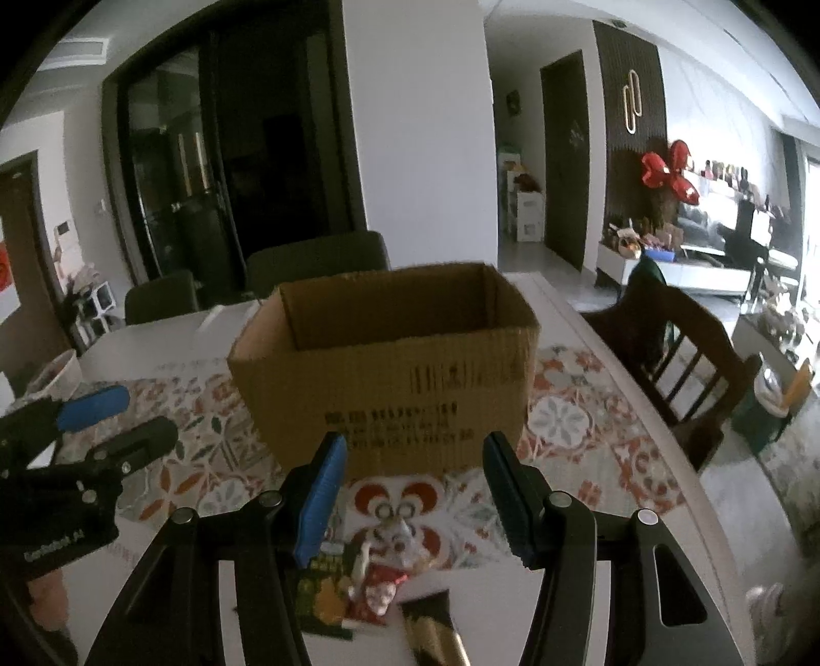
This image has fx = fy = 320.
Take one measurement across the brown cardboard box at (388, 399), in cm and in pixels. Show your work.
Real size ≈ 20.3 cm
Edges: (376, 272), (396, 473)
Size in pixels = sqrt((396 - 376)^2 + (473 - 272)^2) = 202 px
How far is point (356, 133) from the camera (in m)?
1.084
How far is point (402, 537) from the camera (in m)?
0.228
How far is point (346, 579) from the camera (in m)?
0.195
